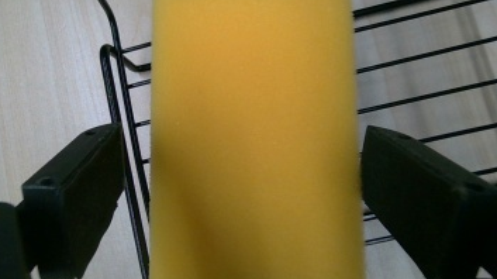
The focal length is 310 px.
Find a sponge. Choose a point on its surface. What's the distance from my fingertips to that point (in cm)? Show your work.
Where the fingertips would meet: pixel (234, 134), depth ~ 11.2 cm
Sponge: pixel (254, 123), depth ~ 10.3 cm
Ahead = object depth - fingertip depth = 10.3 - 11.2 = -0.9 cm
Right of the fingertips ~ 0.6 cm
Down from the fingertips ~ -0.4 cm
Distance = sqrt(ahead**2 + right**2 + down**2) = sqrt((-0.9)**2 + 0.6**2 + (-0.4)**2) = 1.2 cm
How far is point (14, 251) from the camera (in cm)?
5.1
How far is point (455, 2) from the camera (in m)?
0.164
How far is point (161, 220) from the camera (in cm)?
10.3
